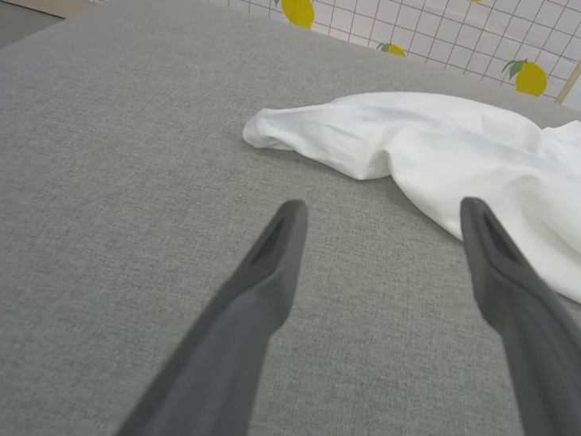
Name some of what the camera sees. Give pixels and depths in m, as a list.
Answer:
- garment (496, 166): 0.216 m

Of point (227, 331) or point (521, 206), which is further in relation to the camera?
point (521, 206)

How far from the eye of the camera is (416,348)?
0.18 metres

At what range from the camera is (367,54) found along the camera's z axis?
0.39 meters

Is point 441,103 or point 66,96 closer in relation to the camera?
point 441,103

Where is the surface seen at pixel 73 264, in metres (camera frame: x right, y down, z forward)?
(-0.096, 0.020, 0.198)

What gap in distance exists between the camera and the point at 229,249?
0.679ft

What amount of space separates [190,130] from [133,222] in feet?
0.26

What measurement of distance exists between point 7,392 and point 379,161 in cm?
20.0

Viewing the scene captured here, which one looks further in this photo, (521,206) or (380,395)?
(521,206)

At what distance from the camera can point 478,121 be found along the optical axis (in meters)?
0.25

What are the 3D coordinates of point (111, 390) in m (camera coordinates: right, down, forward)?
(-0.067, 0.066, 0.169)

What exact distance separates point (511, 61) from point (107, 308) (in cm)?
93.4

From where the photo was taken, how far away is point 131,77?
0.30m

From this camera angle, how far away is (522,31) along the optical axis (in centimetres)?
74.5

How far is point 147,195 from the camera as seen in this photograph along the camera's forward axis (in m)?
0.23

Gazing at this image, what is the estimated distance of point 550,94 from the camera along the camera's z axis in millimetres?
811

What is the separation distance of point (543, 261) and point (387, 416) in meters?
0.13
